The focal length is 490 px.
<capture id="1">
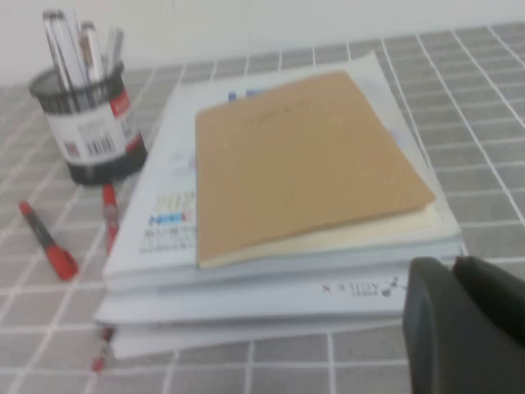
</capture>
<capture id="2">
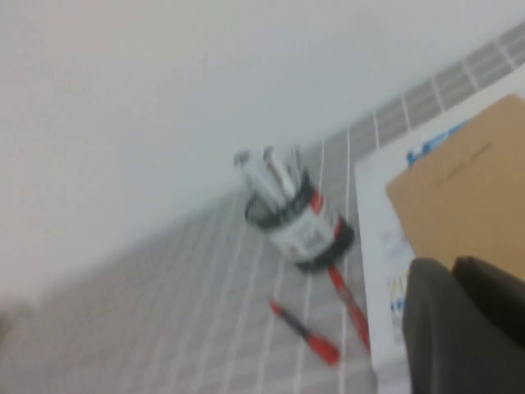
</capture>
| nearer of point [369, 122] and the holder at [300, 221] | the holder at [300, 221] |
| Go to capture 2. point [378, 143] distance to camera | 64.3 centimeters |
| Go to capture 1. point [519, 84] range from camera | 52.5 centimeters |
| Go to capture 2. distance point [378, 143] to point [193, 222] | 38.7 centimeters |
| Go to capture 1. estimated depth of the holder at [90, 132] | 43.3 centimeters |
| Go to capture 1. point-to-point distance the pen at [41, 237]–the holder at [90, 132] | 9.8 centimeters |
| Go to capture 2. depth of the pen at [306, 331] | 47.1 centimeters |
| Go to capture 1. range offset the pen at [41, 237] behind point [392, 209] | 13.3 centimeters |
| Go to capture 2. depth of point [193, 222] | 89.4 centimeters |
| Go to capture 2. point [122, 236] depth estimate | 95.7 centimeters |
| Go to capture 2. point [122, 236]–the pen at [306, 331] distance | 57.7 centimeters |
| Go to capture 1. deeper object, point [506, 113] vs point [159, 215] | point [506, 113] |
